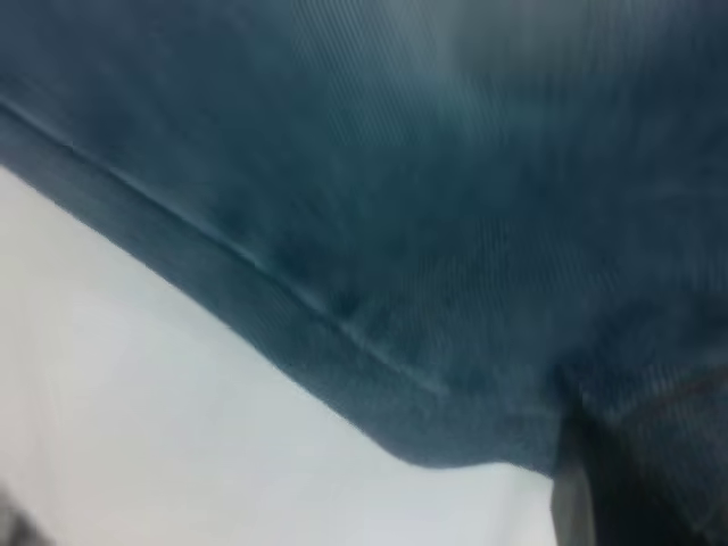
In this image, the depth of the leg at pixel (432, 229) is roughly 16.4 cm.
Measured point to point, the counter at pixel (138, 432) and the leg at pixel (432, 229) are 10.6 cm apart.
As far as I can tell, the counter at pixel (138, 432) is 20.1 cm from the camera.
The distance between the lens and the spot at (124, 159) is 17.0 cm.
Seen from the camera, the spot at (40, 485) lies at a depth of 21.5 cm.
Of the spot at (214, 101) and the spot at (39, 382), the one with the larger depth is the spot at (39, 382).
